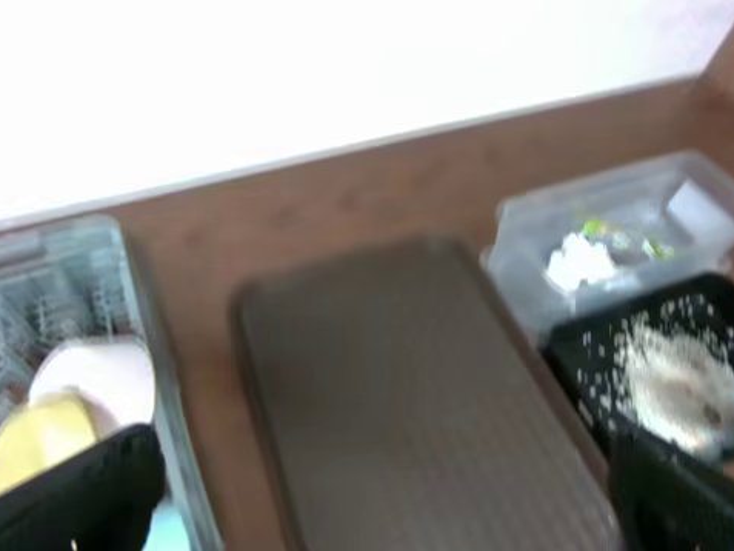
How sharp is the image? It is blurry and out of focus throughout.
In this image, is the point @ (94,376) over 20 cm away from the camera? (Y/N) Y
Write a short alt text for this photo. Blurry view of a dark rectangular board or tray between containers on a brown wooden surface.
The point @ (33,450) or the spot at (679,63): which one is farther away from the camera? spot at (679,63)
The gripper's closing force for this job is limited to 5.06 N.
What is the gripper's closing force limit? 5.06 N
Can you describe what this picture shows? A wooden surface holds a dark flat rectangular board or tray in the middle, a clear container with pale and yellow items on the left, and a clear tub and a black tray with whitish contents on the right.
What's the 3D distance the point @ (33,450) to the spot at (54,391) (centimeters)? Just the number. 4.8
